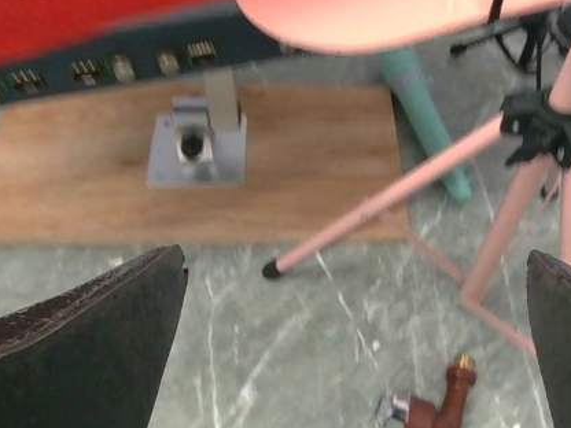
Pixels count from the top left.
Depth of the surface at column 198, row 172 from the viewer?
approximately 25.4 inches
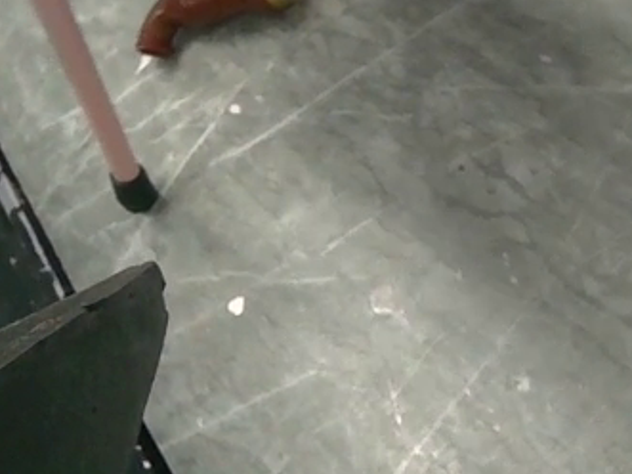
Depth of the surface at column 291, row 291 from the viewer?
approximately 15.2 inches
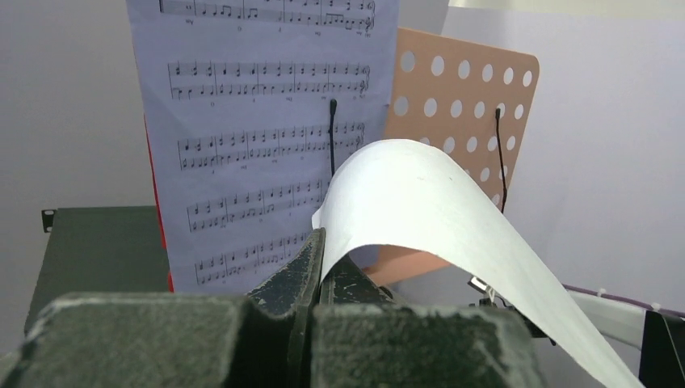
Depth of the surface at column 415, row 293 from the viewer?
approximately 45.0 inches
